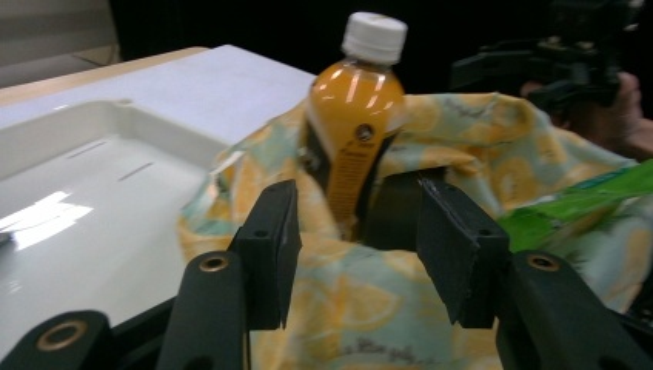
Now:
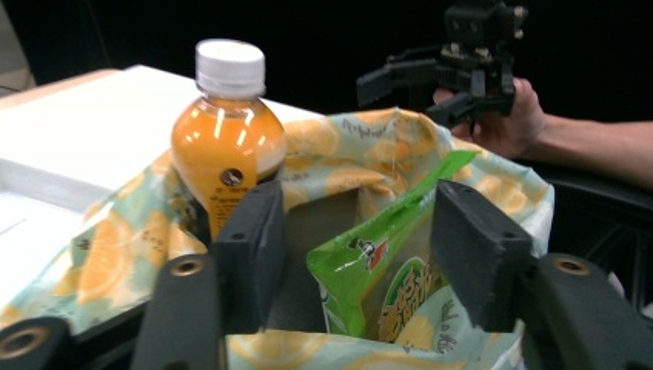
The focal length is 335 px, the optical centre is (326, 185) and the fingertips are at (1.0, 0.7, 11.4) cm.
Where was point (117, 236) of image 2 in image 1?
[254, 176]
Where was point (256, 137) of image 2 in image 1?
[385, 101]
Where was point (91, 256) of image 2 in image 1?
[236, 188]
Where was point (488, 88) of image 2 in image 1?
[592, 78]
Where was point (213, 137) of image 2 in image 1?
[347, 98]
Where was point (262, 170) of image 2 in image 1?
[389, 129]
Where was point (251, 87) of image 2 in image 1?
[391, 54]
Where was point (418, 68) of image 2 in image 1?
[512, 58]
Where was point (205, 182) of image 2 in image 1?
[339, 135]
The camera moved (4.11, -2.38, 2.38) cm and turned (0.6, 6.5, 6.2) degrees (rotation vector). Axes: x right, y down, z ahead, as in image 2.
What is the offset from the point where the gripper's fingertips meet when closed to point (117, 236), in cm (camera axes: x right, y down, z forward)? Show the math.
Same point in image 1: (254, 176)
Lens distortion: small
With the camera's turn undone = (254, 176) rotated by (-0.6, -6.5, -6.2) degrees = (213, 189)
Shift in x = 213 - 117 = 96 px
Pixels from centre = 213 - 326 = -113 px
Depth = (focal length * move right - pixels from centre * move ahead) / shift = (335 * 4.11 - (-113) * 2.38) / 96 = (1376.85 - (-268.94)) / 96 = 1645.79 / 96 = 17.1 cm
Right of the camera = (x - centre x) * depth / focal length = (117 - 326) * 17.1 / 335 = -10.7 cm
Down from the camera = (y - centre y) * depth / focal length = (236 - 185) * 17.1 / 335 = 2.6 cm
Offset = (right, down, depth) - fingertips = (-10.7, 2.6, 17.1) - (1.0, 0.7, 11.4) = (-11.7, 1.9, 5.7) cm
Between the fingers? no
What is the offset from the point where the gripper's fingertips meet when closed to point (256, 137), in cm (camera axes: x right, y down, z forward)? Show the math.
Same point in image 1: (385, 101)
Lens distortion: small
With the camera's turn undone = (385, 101) rotated by (-0.6, -6.5, -6.2) degrees = (337, 102)
Shift in x = 337 - 256 = 81 px
Pixels from centre = 337 - 326 = 11 px
Depth = (focal length * move right - pixels from centre * move ahead) / shift = (335 * 4.11 - 11 * 2.38) / 81 = (1376.85 - 26.18) / 81 = 1350.67 / 81 = 16.7 cm
Right of the camera = (x - centre x) * depth / focal length = (256 - 326) * 16.7 / 335 = -3.5 cm
Down from the camera = (y - centre y) * depth / focal length = (137 - 185) * 16.7 / 335 = -2.4 cm
Offset = (right, down, depth) - fingertips = (-3.5, -2.4, 16.7) - (1.0, 0.7, 11.4) = (-4.5, -3.1, 5.3) cm
Between the fingers? no
